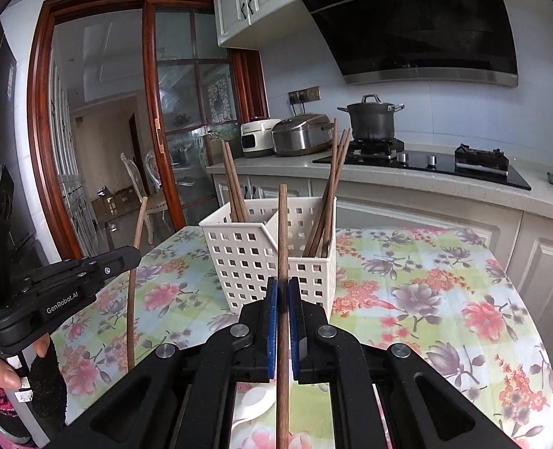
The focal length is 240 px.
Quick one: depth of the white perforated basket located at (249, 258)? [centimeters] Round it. around 26 centimeters
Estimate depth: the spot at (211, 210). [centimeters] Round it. around 167 centimeters
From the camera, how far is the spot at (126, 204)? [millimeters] around 4842 millimeters
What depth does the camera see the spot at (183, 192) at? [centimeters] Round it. around 149 centimeters
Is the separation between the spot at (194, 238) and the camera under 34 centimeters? nope
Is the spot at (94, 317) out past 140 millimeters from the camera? yep
